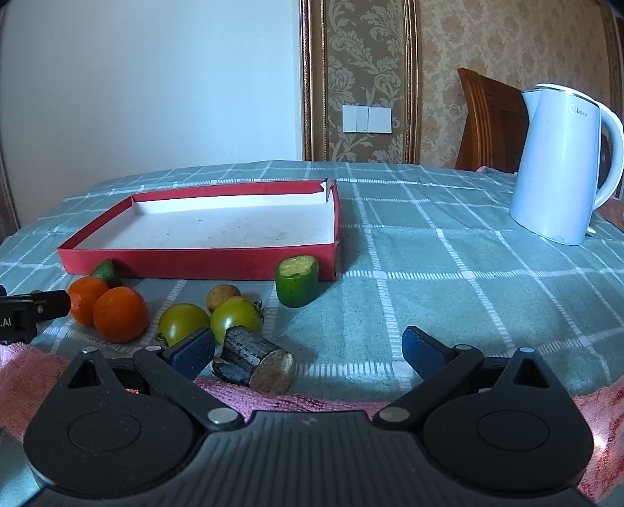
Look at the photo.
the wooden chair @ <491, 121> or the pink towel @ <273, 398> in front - The pink towel.
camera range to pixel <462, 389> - 70mm.
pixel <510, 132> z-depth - 923mm.
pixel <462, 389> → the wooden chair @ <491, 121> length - 1199mm.
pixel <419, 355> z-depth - 111mm.
